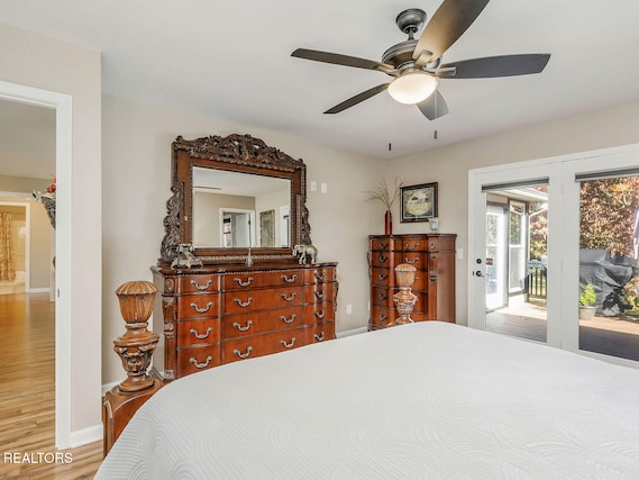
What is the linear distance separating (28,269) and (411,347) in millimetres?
9639

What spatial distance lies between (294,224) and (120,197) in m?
1.69

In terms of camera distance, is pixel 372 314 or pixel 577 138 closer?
pixel 577 138

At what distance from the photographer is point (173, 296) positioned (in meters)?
2.59

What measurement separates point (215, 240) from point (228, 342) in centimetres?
101

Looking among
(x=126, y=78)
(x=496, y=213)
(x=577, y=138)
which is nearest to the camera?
(x=126, y=78)

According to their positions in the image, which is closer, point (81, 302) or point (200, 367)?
point (81, 302)

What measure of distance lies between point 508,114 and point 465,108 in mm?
464

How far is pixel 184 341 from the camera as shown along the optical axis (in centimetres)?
262

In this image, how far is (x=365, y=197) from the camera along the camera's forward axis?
4.69m

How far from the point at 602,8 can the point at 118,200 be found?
3.41 metres

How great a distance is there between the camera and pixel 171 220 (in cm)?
309

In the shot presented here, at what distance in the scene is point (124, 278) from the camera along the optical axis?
115 inches

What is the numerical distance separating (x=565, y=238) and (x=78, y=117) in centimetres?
406

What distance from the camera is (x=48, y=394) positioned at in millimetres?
2793

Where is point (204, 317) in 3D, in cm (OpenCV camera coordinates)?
(-89, 60, 271)

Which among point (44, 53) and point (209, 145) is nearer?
point (44, 53)

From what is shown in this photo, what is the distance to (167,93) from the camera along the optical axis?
2.81 m

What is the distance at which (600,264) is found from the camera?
121 inches

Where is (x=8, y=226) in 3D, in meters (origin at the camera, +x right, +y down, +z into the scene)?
(-8.10, -0.35, 9.25)

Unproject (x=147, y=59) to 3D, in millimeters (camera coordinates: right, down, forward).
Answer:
(-1120, -1183, 2290)

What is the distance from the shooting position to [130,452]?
3.06 ft

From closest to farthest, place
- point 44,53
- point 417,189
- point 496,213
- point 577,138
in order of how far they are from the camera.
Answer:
point 44,53
point 577,138
point 496,213
point 417,189
